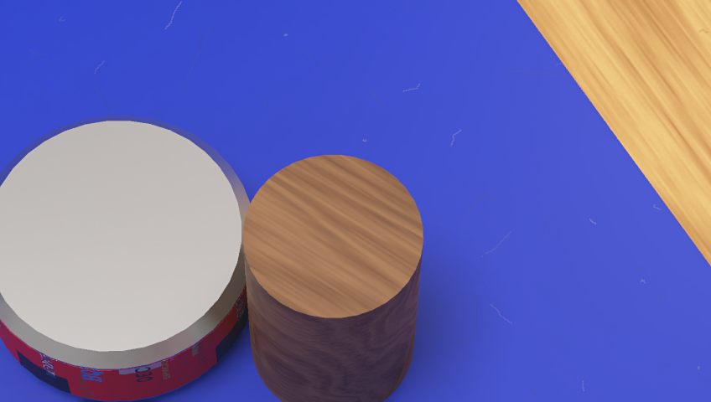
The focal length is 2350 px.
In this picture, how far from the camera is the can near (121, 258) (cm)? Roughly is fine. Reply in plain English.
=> Looks like 70 cm.
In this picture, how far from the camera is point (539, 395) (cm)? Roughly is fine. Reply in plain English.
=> Looks like 72 cm.
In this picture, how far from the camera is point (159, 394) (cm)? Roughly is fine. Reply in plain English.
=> Looks like 72 cm.
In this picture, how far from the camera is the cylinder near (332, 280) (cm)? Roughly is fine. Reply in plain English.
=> Looks like 66 cm.
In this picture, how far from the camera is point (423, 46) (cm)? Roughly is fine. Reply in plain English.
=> Looks like 78 cm.
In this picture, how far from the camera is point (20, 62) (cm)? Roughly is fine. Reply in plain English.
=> Looks like 77 cm.
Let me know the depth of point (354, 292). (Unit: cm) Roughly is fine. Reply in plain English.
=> Approximately 65 cm.
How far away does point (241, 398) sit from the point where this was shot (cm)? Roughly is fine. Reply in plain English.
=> Around 72 cm.
